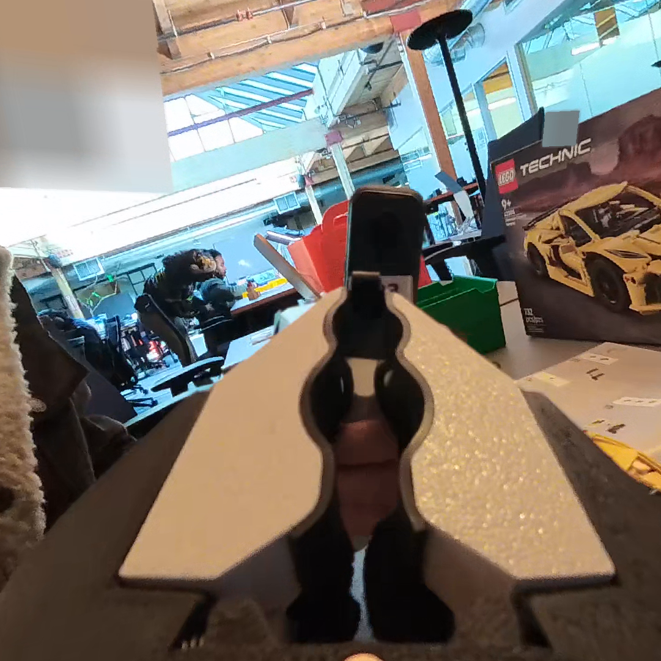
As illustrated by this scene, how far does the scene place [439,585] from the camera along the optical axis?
0.227 feet

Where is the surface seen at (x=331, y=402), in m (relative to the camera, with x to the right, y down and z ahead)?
(0.001, 0.016, 0.105)

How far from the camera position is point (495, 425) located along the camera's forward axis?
0.278 ft

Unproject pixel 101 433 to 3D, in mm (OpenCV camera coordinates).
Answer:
(-203, 96, 461)

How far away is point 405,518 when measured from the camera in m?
0.071

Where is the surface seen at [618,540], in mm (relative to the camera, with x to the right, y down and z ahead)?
(40, 29, 63)

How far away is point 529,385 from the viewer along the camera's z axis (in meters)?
0.545

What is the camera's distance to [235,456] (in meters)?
0.082

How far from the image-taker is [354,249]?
0.296 meters

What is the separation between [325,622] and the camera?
0.297 meters

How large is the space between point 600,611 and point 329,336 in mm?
73

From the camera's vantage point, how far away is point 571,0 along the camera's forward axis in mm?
4688

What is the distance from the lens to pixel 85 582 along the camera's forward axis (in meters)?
0.065
